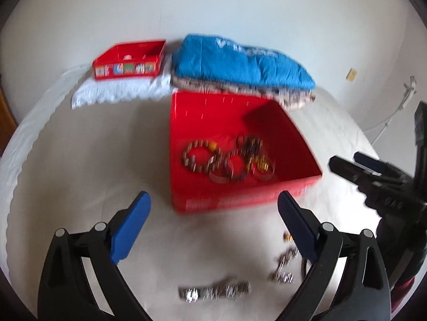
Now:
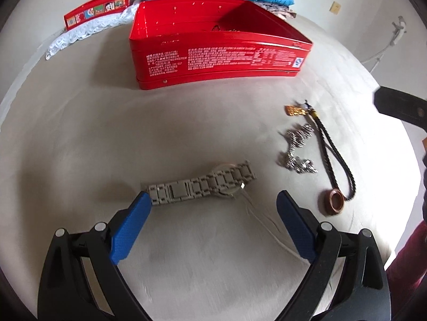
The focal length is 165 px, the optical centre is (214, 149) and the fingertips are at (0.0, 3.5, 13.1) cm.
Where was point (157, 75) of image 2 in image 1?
[190, 197]
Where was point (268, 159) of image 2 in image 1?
[261, 279]
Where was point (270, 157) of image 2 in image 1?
[263, 277]
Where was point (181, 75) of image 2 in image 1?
[208, 201]
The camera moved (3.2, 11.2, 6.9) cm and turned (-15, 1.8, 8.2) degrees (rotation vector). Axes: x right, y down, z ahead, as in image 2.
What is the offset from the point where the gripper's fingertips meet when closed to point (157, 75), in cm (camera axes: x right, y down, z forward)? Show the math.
Same point in image 1: (190, 197)
Lens distortion: too large to triangulate
Estimated depth ~ 16.3 cm
Right of the camera ~ -6.4 cm
Down from the camera ~ -8.3 cm
From the fingertips = (right, down, depth) - fingertips = (-6.4, -8.3, 16.3) - (0.0, 3.5, 13.1) = (-6.4, -11.8, 3.2) cm
Between the fingers? no
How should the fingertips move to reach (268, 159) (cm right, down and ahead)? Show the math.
Same point in image 1: (261, 279)
Lens distortion: too large to triangulate
Estimated depth ~ 15.3 cm
Right of the camera ~ 5.2 cm
Down from the camera ~ 0.9 cm
From the fingertips = (right, down, depth) - fingertips = (5.2, 0.9, 15.3) - (0.0, 3.5, 13.1) = (5.2, -2.6, 2.2) cm
Between the fingers? no
